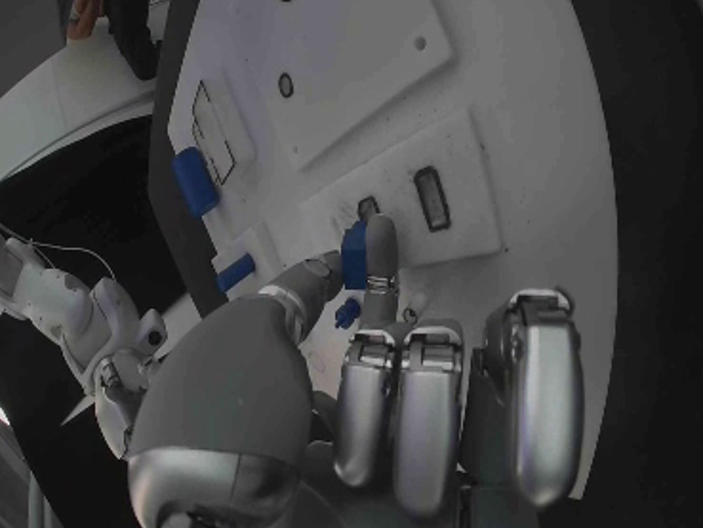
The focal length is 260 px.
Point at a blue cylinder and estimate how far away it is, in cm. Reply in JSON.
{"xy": [191, 172], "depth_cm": 23.9}
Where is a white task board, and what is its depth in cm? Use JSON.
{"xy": [452, 147], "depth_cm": 8.7}
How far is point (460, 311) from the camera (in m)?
0.125
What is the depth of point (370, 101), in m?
0.102
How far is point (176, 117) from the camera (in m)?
0.265
